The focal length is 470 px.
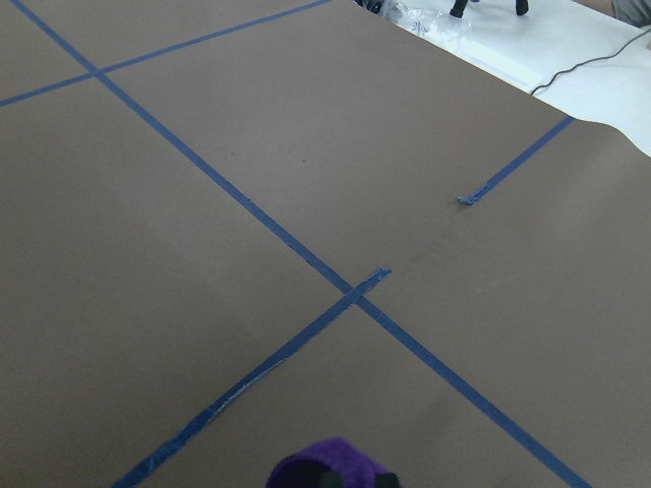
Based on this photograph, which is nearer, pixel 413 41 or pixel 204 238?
pixel 204 238

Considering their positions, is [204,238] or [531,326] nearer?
[531,326]

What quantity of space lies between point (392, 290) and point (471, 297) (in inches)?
2.56

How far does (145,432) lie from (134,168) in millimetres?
253

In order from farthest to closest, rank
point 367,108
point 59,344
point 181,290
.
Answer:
point 367,108 > point 181,290 > point 59,344

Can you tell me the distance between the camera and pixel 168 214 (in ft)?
1.35

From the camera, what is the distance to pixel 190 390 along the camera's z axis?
12.25 inches

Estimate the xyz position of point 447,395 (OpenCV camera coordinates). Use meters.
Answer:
(0.083, 0.103, 0.326)

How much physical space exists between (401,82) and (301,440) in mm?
456

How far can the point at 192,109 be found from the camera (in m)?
0.51

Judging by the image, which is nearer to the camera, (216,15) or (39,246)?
(39,246)

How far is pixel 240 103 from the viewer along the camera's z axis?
1.744ft

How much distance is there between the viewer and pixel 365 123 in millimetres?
528

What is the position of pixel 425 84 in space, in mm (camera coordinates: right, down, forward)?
(126, -204, 597)

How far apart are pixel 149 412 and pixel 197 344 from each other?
0.05 metres

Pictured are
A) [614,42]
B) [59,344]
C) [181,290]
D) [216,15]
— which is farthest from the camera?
[614,42]

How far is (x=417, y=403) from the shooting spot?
1.050ft

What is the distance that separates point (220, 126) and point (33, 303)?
0.25 meters

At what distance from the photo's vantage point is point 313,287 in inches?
14.76

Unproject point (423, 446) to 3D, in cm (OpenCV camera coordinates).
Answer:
(6.2, 12.8, 30.2)

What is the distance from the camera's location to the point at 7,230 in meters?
0.38

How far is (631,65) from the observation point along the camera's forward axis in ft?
3.04

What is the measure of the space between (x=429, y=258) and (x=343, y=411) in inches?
6.17
